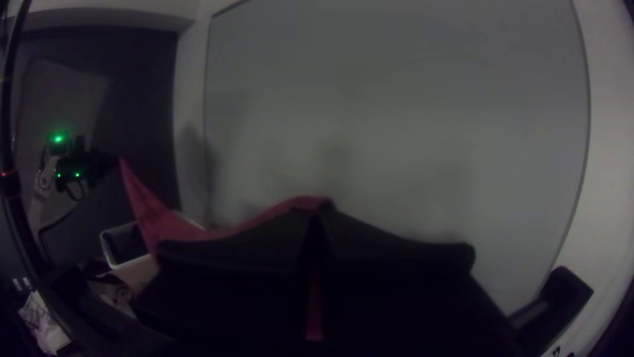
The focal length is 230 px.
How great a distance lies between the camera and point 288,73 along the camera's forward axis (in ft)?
2.997

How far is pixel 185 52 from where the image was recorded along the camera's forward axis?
143.7cm

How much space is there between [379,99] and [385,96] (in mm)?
24

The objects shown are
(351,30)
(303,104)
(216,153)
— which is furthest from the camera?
(216,153)

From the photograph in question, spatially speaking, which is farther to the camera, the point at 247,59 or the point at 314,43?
the point at 247,59

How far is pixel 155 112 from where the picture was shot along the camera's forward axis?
4.872 feet

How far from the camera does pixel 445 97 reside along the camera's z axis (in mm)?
597

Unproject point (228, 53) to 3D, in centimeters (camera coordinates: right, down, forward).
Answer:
(-50.9, -55.9, 113.6)

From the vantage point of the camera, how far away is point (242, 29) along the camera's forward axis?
1.058 m

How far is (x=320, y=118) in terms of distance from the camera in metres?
0.851

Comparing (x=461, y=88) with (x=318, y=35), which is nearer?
(x=461, y=88)

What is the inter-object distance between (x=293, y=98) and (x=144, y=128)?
1.374 metres

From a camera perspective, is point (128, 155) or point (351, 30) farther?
point (128, 155)

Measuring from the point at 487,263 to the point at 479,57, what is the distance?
0.691 metres

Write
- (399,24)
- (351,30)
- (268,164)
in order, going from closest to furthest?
(399,24), (351,30), (268,164)

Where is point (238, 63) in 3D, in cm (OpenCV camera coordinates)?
(-42.2, -46.5, 109.0)

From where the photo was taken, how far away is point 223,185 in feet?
4.149

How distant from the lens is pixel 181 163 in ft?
5.246

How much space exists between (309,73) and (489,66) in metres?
0.653

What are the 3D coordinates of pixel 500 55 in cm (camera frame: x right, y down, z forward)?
(54.8, -28.7, 46.9)

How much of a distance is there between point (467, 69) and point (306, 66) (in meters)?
0.594

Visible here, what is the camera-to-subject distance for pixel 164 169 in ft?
5.286

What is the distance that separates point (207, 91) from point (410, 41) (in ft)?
3.911
